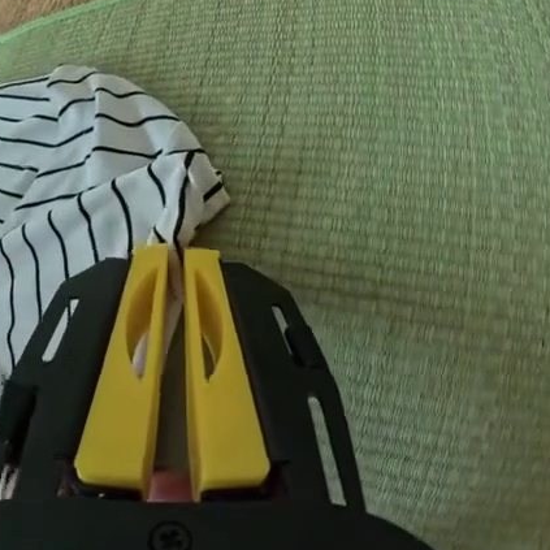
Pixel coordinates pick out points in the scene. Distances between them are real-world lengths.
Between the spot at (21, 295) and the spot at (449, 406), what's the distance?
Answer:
9.6 inches
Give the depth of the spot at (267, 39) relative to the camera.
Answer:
8.1 inches
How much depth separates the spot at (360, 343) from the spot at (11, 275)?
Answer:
1.3 inches
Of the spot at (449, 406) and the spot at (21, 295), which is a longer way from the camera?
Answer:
The spot at (21, 295)
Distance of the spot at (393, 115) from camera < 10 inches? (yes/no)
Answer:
Yes
